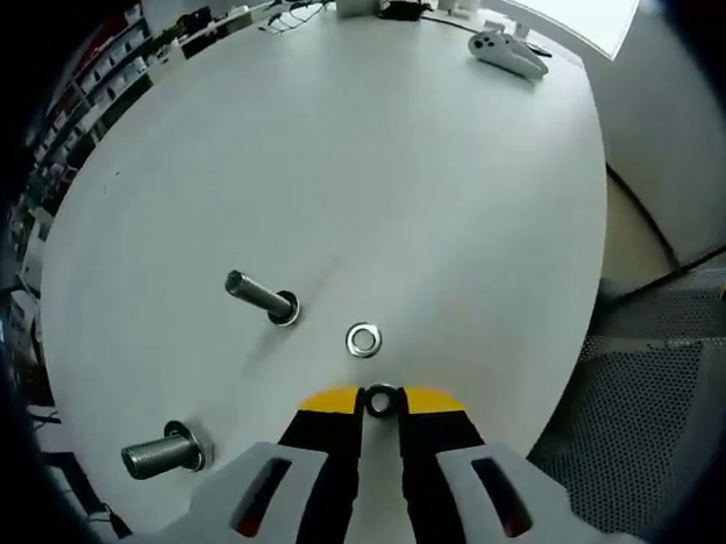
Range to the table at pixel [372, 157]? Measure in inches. approx. 6.9 inches
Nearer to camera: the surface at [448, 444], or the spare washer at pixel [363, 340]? the surface at [448, 444]
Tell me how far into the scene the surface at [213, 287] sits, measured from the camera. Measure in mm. approx. 147 millimeters
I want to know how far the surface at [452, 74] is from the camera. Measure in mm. approx. 231 millimeters
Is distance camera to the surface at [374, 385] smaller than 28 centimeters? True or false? true
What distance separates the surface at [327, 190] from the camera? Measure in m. approx. 0.167 meters
